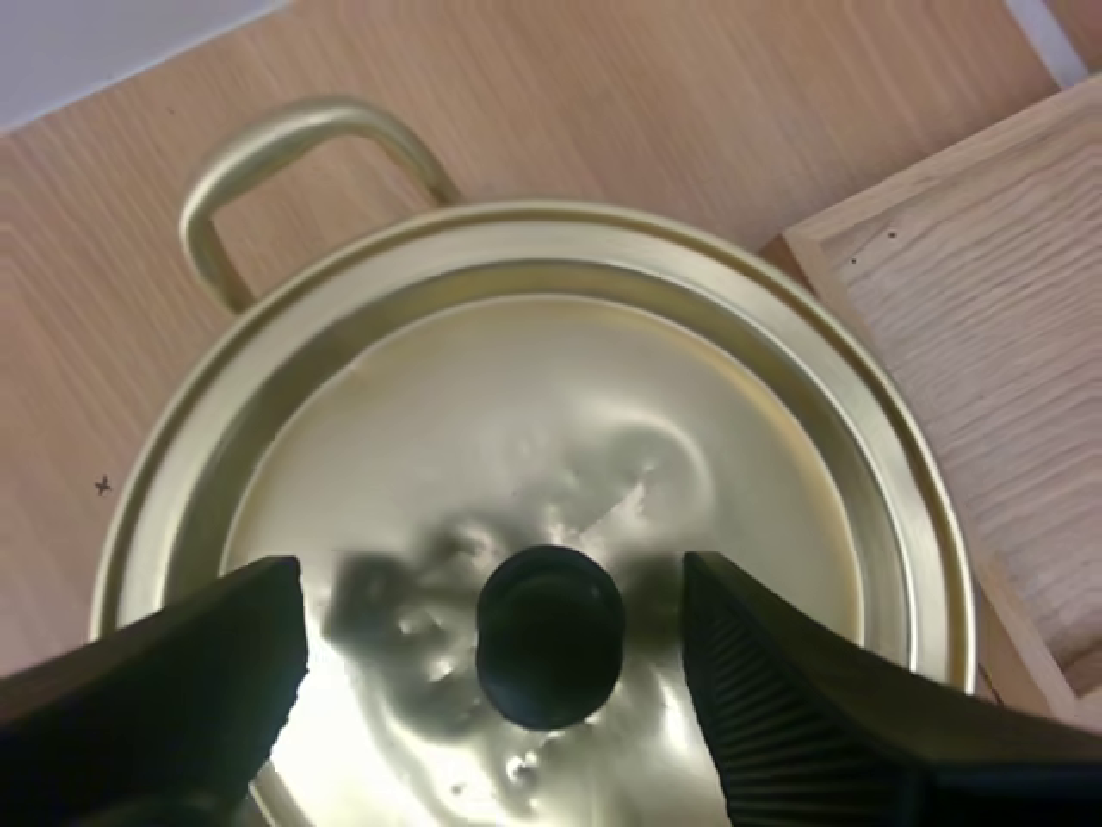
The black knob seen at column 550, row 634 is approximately 23 millimeters in width.
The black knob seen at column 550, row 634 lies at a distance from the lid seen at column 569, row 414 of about 48 millimeters.
